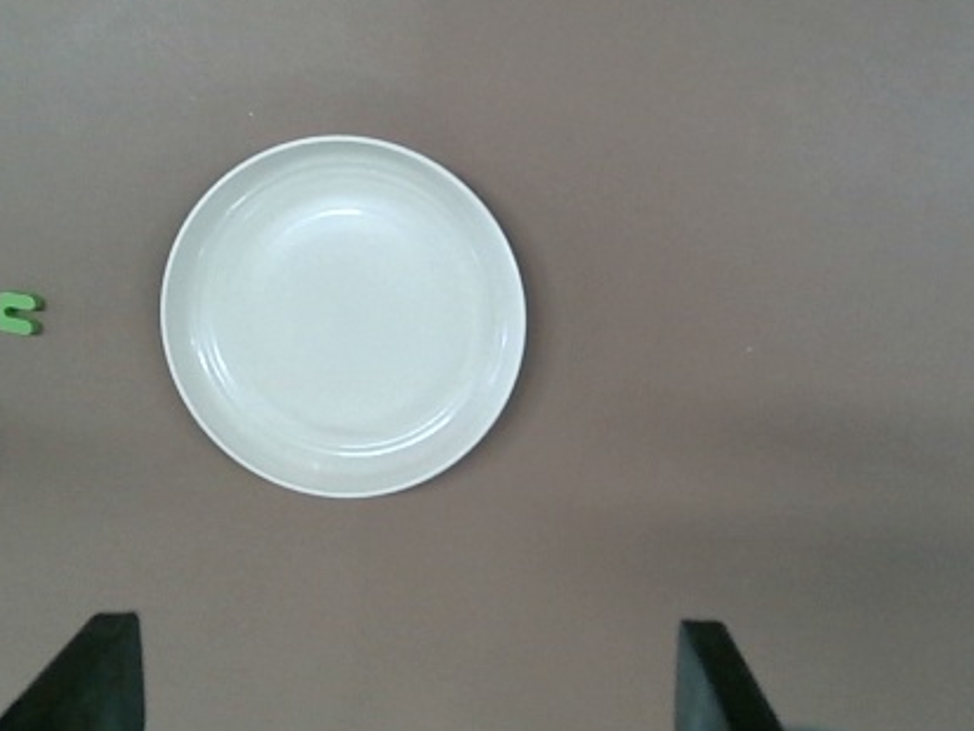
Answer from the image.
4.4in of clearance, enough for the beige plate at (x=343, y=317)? No.
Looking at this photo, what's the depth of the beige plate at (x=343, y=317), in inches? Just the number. 20.2
